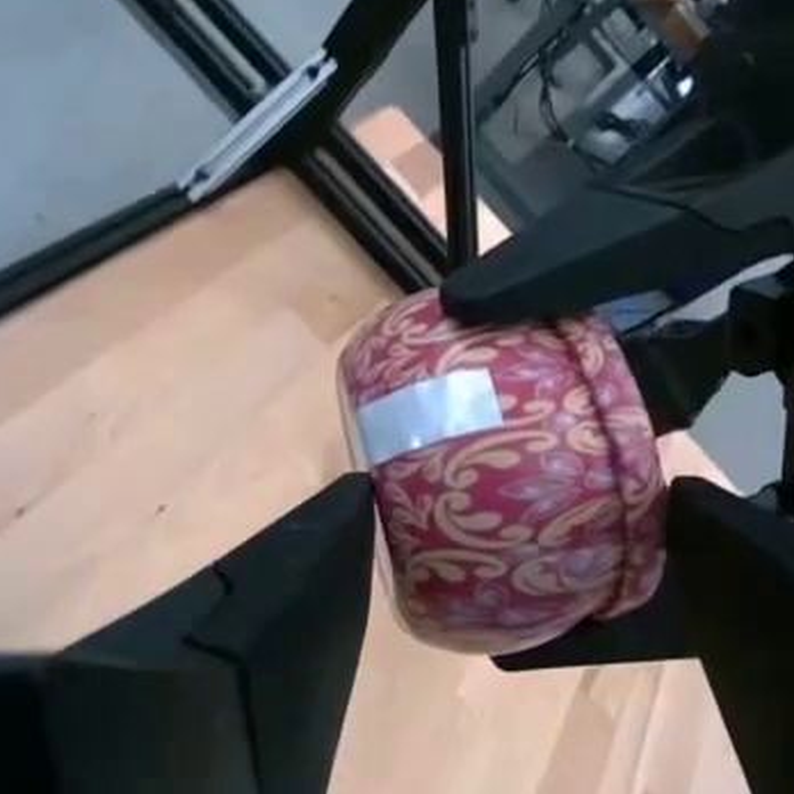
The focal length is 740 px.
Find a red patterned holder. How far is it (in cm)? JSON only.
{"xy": [519, 491], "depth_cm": 9.9}
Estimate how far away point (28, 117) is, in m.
1.441
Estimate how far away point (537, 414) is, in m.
0.102
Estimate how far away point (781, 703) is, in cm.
7.7
